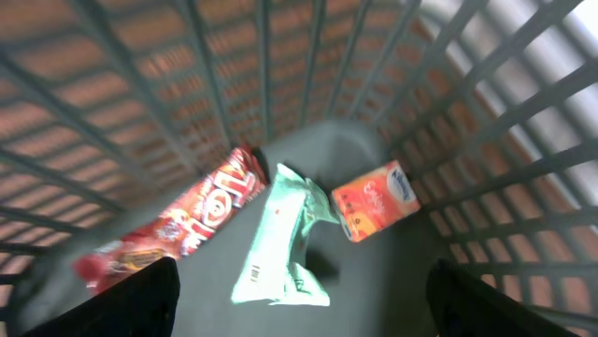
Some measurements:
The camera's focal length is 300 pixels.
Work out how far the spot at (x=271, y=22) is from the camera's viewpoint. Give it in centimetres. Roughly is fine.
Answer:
16 centimetres from the camera.
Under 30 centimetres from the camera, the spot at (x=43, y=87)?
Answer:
Yes
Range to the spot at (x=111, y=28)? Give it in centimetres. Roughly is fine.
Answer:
It's roughly 12 centimetres from the lens.
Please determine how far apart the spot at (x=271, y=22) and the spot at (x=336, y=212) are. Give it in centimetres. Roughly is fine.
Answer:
About 18 centimetres, straight-line.
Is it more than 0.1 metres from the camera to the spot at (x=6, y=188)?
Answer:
Yes
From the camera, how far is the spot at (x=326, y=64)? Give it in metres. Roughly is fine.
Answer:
0.22 metres, roughly.
